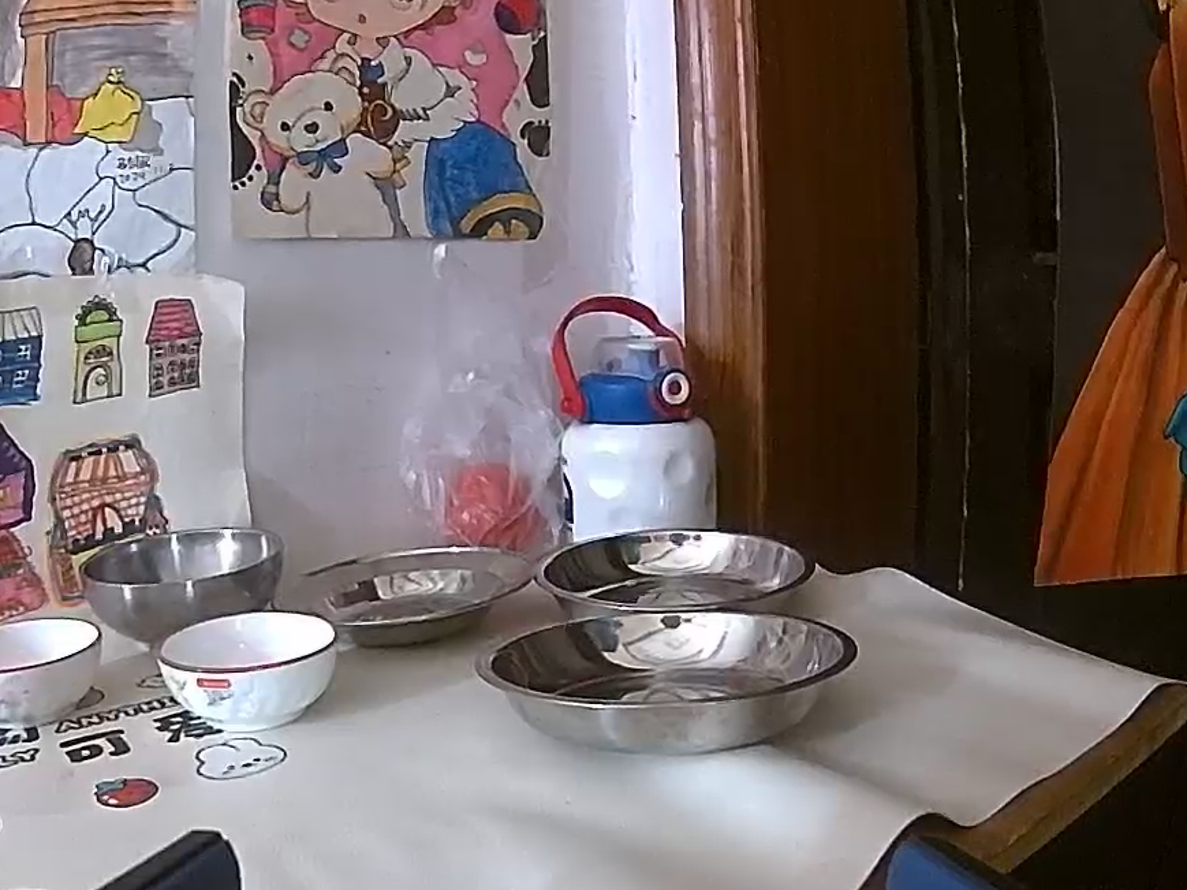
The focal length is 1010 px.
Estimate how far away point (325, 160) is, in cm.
64.1
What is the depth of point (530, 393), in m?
0.722
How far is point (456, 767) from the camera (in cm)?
41.3
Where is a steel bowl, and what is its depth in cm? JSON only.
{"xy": [586, 669], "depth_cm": 47.1}
